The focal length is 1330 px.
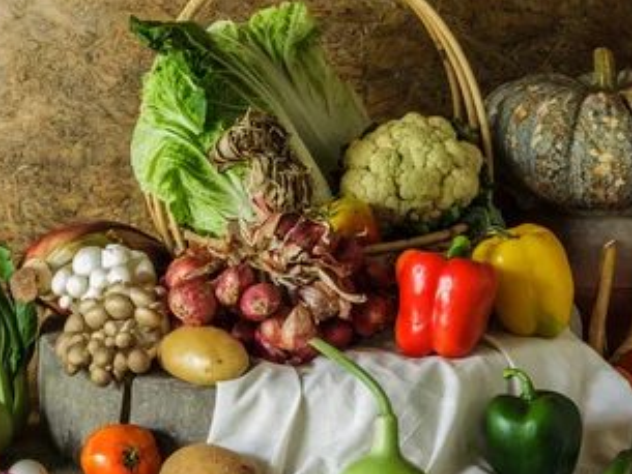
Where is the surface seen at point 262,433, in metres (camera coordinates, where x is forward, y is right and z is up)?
(3.01, -0.12, -0.45)

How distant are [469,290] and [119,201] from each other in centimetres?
188

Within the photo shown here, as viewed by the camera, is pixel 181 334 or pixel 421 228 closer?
pixel 181 334

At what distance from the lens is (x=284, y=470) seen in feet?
9.92

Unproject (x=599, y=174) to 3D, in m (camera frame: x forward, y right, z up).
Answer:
(3.82, 0.82, 0.18)

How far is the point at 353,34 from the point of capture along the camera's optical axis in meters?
4.57

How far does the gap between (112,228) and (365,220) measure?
74cm

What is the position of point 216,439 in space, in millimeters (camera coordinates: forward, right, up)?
(3024, -226, -461)

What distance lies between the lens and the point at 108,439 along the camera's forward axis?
3.07m

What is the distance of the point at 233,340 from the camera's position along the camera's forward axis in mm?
3075

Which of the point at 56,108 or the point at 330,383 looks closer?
the point at 330,383

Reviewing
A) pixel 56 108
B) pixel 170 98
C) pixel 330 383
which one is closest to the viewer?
pixel 330 383

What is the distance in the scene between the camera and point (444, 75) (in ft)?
15.3

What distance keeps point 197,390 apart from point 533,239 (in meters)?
0.95

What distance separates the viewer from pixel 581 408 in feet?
10.9

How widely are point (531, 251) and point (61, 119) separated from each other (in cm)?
190

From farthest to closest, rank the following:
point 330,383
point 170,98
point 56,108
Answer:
point 56,108 → point 170,98 → point 330,383

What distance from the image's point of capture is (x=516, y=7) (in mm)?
4596

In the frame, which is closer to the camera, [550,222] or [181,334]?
[181,334]

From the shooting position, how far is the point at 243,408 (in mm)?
3019

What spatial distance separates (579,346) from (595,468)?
35cm

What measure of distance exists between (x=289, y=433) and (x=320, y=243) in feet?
1.46

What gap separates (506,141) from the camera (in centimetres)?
399
